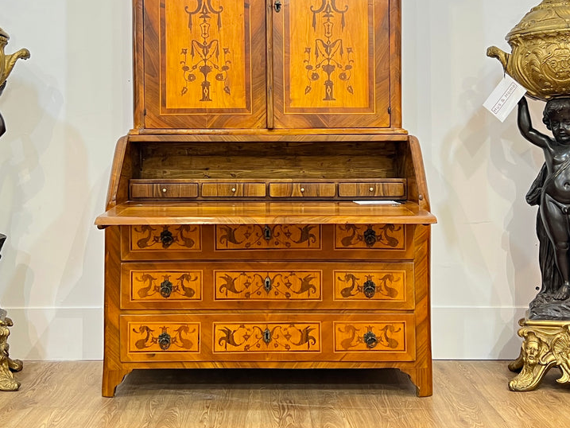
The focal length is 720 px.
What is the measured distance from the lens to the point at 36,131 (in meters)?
3.33

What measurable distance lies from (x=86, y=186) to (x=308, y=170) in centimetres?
107

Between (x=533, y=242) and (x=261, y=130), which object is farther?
(x=533, y=242)

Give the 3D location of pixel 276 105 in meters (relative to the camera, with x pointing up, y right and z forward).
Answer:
(0.44, -0.04, 2.89)

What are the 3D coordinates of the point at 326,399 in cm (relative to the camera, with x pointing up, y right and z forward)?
(-70, 16, 283)

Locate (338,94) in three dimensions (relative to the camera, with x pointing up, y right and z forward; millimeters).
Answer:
(489, 217, 2895)

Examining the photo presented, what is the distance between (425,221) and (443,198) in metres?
0.91

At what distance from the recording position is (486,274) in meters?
3.43

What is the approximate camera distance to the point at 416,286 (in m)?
2.80

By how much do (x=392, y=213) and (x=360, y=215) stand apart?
0.12 metres

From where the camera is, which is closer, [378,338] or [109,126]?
[378,338]

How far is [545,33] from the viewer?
9.00 ft

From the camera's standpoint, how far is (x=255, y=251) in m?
2.77

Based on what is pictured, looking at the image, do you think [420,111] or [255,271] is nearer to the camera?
[255,271]

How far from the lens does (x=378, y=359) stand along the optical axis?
9.22ft

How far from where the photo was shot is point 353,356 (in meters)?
2.81

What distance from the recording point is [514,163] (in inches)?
134

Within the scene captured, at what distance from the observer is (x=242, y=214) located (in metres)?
2.54

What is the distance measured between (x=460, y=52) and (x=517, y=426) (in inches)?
65.3

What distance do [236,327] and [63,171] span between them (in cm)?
120

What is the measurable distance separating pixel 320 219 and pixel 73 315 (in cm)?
150
